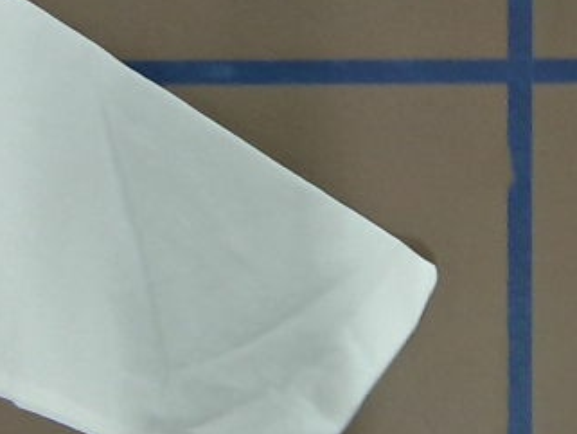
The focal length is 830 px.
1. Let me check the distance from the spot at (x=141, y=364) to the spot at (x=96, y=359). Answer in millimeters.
They're about 19 mm apart.
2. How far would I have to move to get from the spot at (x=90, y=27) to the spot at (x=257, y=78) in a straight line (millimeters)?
approx 71 mm
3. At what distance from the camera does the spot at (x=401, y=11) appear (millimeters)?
The depth is 326 mm.
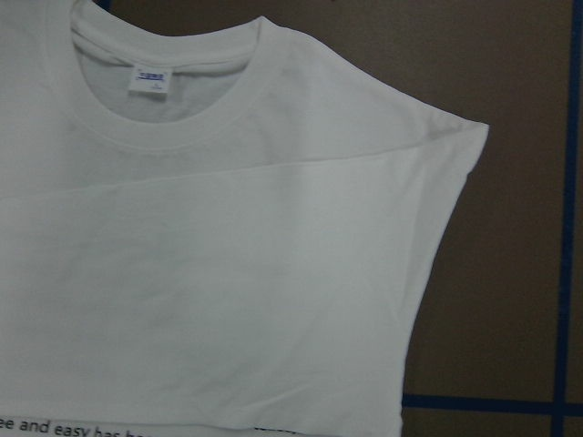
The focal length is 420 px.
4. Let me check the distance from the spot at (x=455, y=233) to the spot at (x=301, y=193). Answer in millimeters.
They're about 129 mm apart.
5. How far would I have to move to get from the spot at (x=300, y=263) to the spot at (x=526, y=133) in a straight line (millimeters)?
approx 219 mm
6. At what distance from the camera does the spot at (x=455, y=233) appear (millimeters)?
The depth is 341 mm.
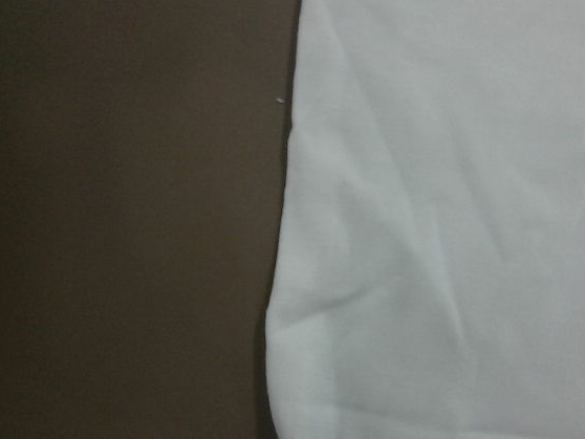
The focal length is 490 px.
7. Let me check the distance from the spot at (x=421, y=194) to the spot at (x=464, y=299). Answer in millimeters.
They're about 36 mm apart.
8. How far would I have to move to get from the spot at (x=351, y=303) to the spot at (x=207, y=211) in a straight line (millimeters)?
approx 55 mm
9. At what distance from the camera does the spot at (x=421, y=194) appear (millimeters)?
The depth is 158 mm.
